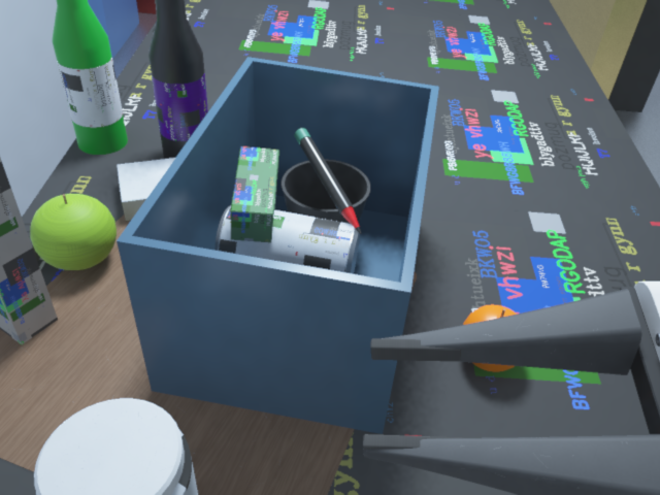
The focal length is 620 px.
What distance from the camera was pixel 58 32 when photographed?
699 mm

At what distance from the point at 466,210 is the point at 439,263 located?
10.8 centimetres

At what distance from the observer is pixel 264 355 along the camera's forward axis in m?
0.473

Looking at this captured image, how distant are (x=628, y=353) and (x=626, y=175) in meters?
0.690

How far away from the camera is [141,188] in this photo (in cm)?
70.0

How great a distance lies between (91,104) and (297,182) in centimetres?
28.1

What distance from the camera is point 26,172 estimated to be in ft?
4.430

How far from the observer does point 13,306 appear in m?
0.539

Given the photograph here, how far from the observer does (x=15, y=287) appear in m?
0.532

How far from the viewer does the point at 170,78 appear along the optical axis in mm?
701

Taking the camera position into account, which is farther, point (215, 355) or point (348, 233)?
point (348, 233)

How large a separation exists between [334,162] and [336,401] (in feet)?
0.898

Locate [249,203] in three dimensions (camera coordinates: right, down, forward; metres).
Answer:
(-0.068, -0.037, 0.520)

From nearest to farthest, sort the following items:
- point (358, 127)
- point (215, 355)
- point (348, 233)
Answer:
point (215, 355) → point (348, 233) → point (358, 127)

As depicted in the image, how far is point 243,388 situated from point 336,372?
8.6 cm

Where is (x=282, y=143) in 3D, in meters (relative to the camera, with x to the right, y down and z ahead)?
(-0.054, -0.117, 0.696)

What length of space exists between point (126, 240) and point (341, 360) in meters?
0.174

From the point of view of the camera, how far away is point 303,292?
419 mm

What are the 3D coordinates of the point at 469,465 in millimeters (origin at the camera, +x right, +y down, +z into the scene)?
(45, 70, 197)

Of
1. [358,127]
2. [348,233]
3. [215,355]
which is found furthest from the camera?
[358,127]

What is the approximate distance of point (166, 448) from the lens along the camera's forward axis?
36.4 centimetres

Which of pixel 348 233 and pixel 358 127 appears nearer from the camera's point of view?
pixel 348 233
